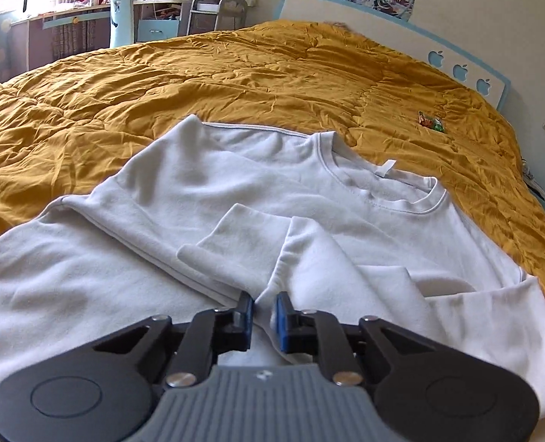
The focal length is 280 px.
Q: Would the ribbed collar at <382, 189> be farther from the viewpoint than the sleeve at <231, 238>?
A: yep
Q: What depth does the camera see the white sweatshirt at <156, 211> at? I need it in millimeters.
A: The camera is 217mm from the white sweatshirt at <156, 211>.
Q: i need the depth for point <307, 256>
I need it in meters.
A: About 0.174m from the camera.
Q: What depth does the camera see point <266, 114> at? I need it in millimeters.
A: Estimated at 411mm.
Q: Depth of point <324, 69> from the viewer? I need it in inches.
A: Somewhere near 42.8in.
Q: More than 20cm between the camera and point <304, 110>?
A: yep
